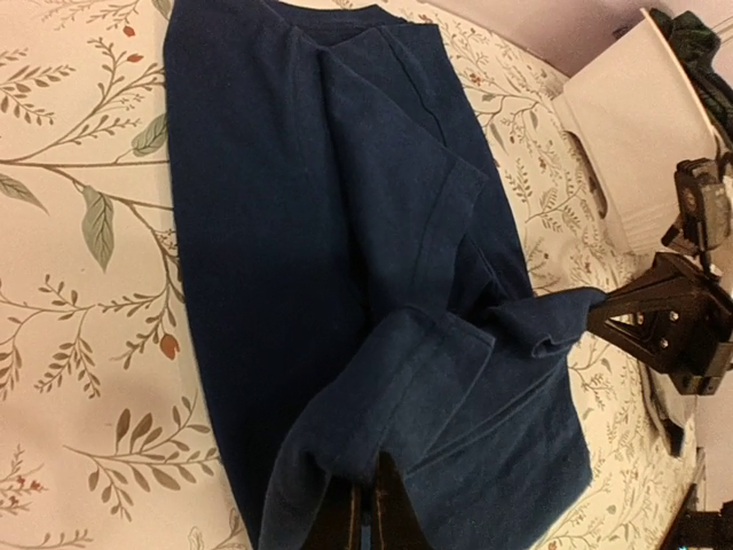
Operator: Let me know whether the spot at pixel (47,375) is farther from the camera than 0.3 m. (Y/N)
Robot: N
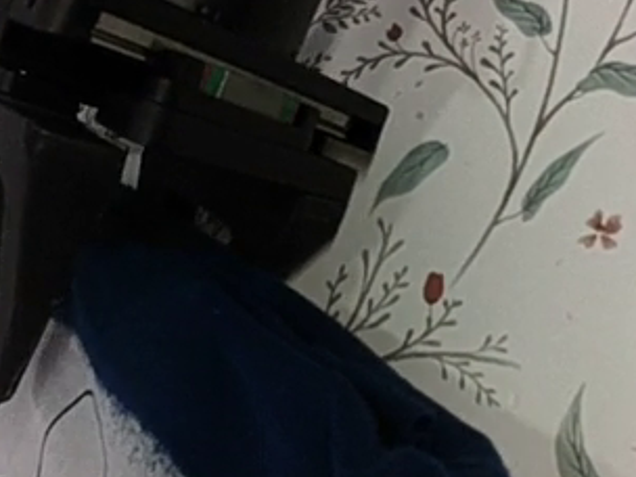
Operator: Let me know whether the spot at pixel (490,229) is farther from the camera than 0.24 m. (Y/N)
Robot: N
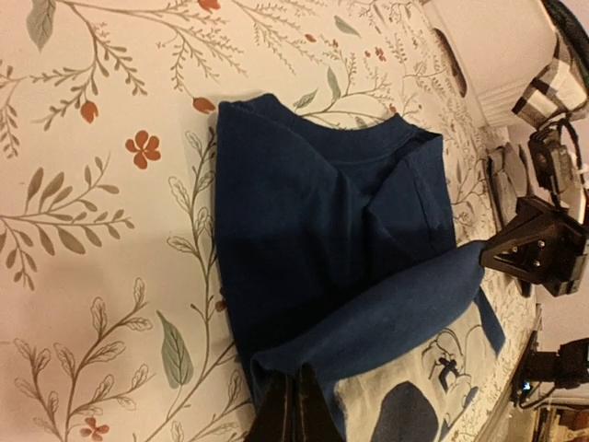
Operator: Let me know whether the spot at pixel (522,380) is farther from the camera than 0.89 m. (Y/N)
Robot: N
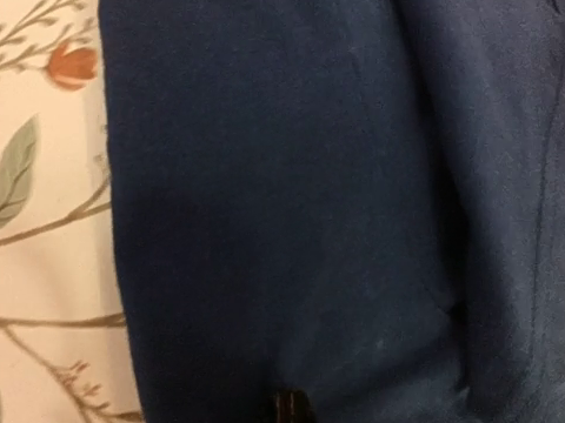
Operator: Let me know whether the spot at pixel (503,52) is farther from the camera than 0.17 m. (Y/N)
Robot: N
